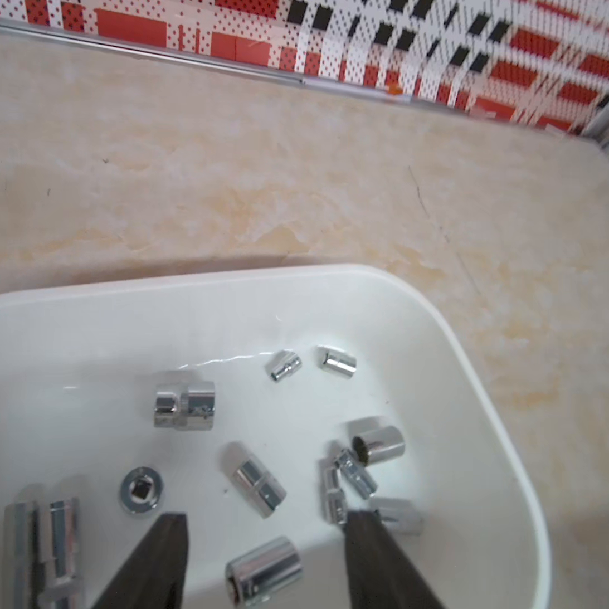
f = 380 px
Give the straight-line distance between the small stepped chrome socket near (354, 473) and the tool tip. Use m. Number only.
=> 0.128
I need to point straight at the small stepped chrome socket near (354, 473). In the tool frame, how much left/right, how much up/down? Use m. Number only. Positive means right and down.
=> [0.050, 0.079]
